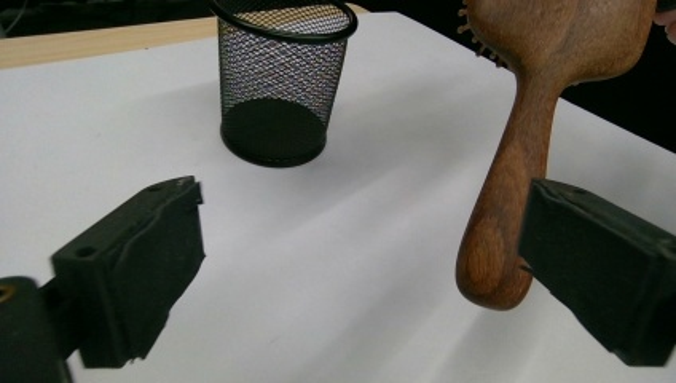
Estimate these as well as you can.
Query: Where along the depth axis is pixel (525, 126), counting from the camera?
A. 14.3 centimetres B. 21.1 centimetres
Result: A.
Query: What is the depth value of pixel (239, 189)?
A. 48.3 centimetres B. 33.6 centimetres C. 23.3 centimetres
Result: C.
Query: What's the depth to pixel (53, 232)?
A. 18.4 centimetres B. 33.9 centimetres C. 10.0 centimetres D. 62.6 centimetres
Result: A.
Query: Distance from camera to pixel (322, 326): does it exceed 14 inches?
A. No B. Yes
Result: A.
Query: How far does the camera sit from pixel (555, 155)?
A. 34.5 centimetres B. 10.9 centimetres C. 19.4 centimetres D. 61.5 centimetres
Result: A.
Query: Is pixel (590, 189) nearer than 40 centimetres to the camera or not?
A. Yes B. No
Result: A.
